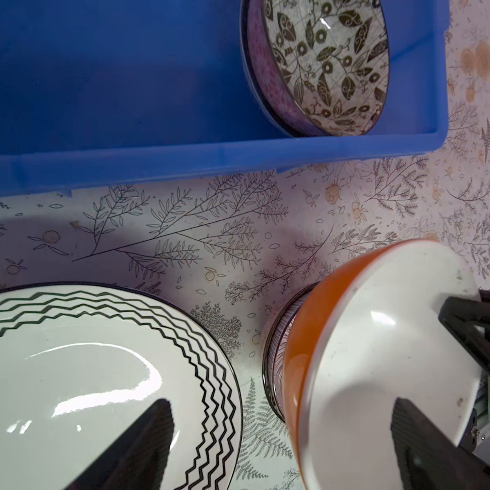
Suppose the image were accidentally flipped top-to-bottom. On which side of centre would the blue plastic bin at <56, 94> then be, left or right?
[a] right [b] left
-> b
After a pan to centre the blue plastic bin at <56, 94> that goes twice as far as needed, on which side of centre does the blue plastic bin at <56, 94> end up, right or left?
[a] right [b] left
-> a
